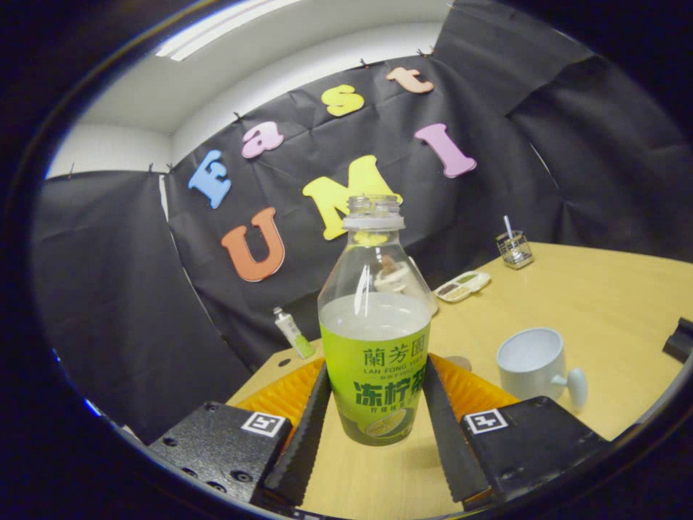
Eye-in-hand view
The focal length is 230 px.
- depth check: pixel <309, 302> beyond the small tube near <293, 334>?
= yes
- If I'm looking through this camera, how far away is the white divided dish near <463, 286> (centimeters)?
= 60.8
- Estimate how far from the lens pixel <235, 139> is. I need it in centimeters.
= 99.6
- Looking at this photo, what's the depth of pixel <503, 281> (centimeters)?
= 51.0
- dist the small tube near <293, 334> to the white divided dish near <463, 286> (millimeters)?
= 544
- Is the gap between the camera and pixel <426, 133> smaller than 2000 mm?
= yes
